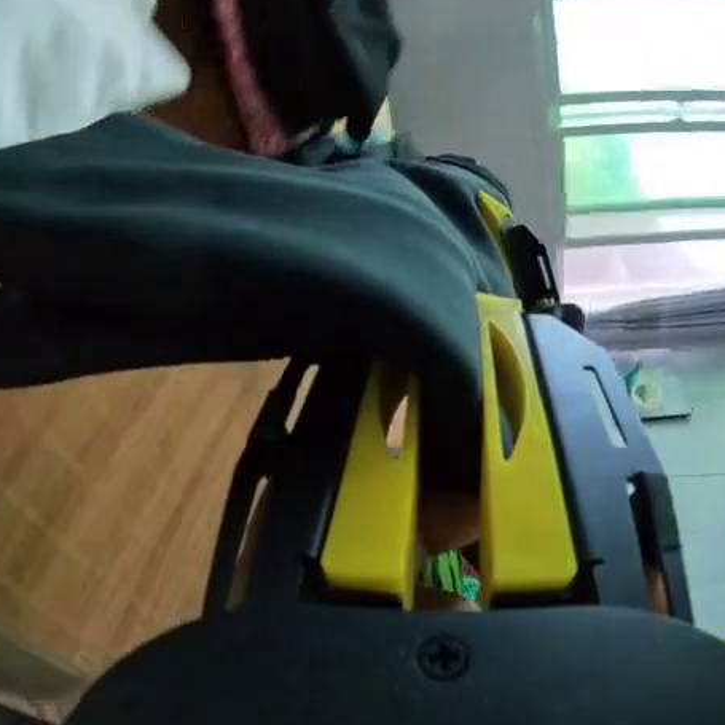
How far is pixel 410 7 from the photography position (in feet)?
6.215

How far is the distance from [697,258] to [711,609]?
2173 mm

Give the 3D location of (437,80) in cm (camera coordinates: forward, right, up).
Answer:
(210.9, 36.4, 152.2)

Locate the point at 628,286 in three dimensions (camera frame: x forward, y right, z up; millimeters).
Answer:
(2667, 1798, 495)

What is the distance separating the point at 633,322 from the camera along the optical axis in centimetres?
260.8

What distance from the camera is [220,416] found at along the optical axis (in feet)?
2.507

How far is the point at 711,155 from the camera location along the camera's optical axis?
193.9cm

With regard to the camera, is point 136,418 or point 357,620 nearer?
point 357,620

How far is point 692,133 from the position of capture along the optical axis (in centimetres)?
189.6

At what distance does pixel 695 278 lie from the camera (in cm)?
247.4

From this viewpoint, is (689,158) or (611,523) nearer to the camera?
(611,523)

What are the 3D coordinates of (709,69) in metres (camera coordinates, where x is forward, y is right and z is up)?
(1.622, 1.863, 1.591)

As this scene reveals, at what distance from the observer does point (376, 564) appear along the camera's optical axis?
0.066m

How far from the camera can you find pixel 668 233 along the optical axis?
2339 mm

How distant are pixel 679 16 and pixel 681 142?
2.445ft

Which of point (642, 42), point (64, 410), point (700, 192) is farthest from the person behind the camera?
point (700, 192)

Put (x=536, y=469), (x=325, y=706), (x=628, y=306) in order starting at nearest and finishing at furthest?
(x=325, y=706)
(x=536, y=469)
(x=628, y=306)

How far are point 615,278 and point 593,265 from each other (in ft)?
0.643

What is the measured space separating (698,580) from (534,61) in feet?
9.005

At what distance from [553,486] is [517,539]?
1.2 centimetres

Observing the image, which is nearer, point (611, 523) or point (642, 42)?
point (611, 523)

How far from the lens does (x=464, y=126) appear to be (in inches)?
87.96
